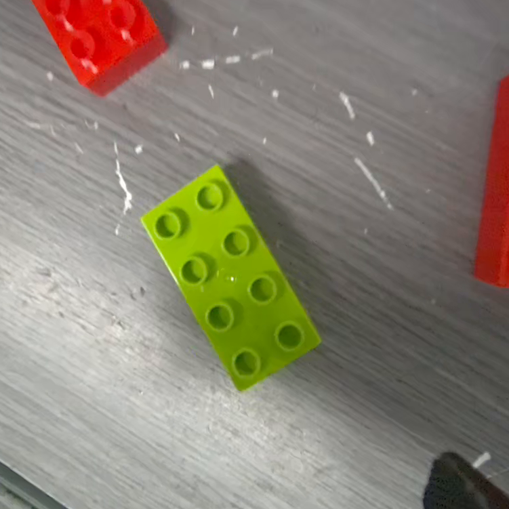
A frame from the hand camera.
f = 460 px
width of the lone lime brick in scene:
3.1 centimetres
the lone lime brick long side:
6.3 centimetres
